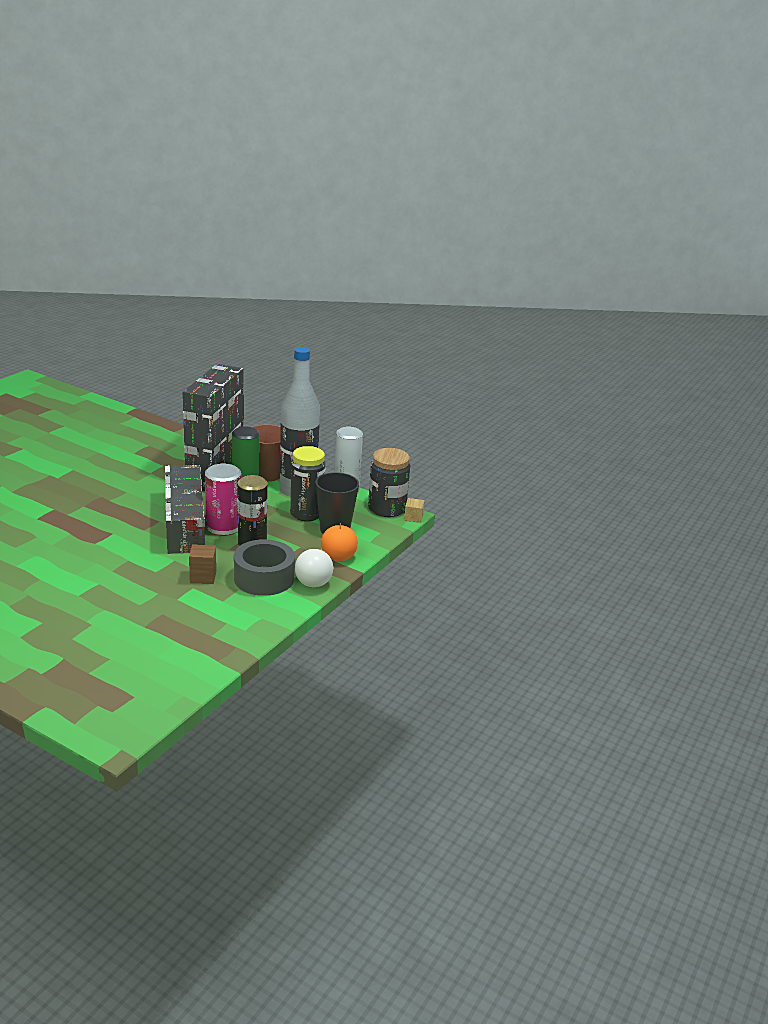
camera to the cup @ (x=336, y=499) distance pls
~1.85 metres.
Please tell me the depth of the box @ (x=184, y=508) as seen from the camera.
~1.82 metres.
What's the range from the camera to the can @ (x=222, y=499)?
~1.84 metres.
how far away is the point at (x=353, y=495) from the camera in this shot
~1.86 metres.
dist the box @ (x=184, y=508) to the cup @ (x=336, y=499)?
~0.28 metres.
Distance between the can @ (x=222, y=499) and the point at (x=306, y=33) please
~3.45 metres.
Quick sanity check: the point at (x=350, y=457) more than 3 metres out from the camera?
No.
